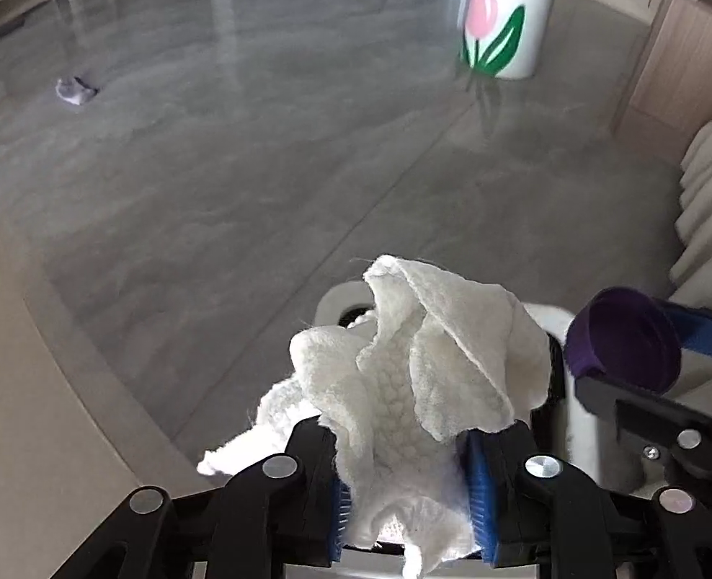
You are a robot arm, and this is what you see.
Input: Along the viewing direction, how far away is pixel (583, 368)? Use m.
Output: 0.135 metres
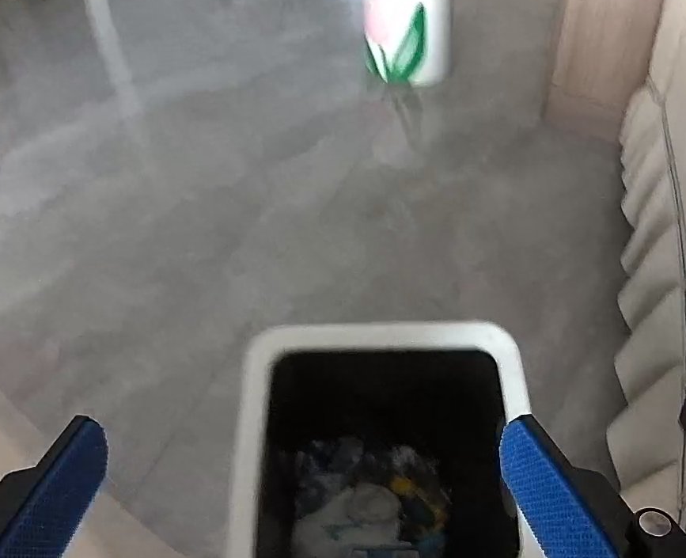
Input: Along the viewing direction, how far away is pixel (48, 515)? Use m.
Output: 0.071 metres
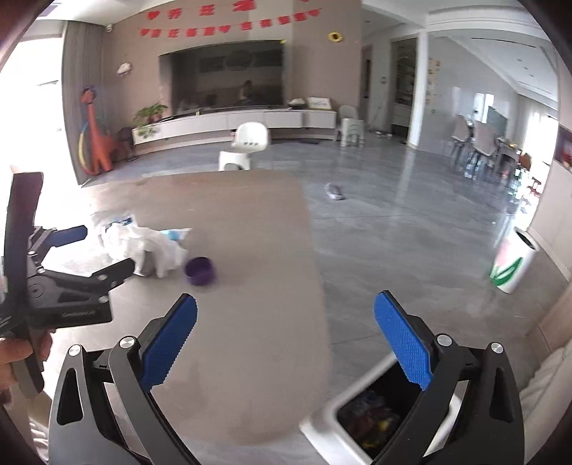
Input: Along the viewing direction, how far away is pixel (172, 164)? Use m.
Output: 2.204 metres
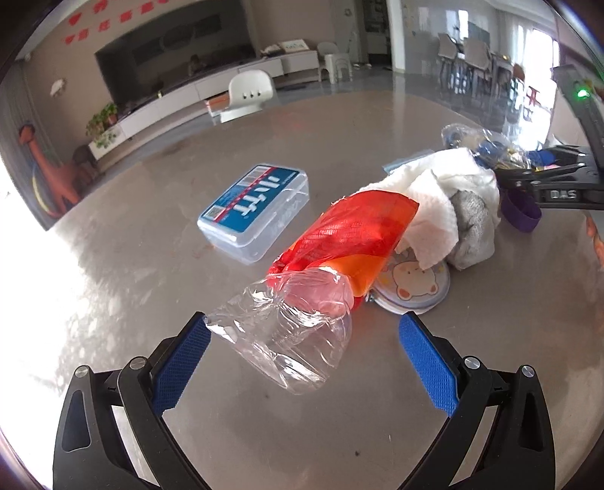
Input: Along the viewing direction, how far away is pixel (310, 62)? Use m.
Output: 2.019 metres
